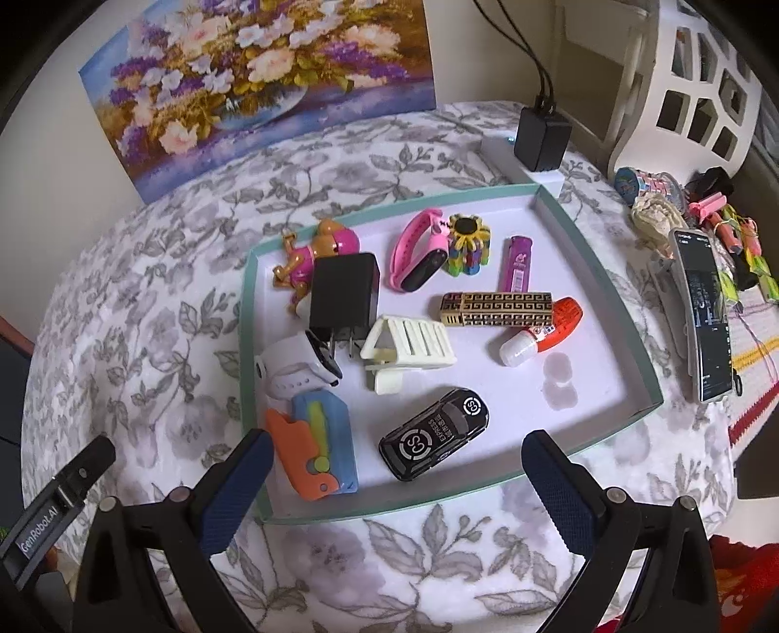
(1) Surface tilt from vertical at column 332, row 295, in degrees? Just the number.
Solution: 85
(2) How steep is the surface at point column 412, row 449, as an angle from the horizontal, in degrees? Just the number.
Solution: 5
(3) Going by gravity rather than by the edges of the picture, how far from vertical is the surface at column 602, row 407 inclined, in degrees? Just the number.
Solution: 89
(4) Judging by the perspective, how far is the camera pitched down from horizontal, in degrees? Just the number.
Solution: 61
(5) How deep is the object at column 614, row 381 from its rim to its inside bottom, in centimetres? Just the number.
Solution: 2.3
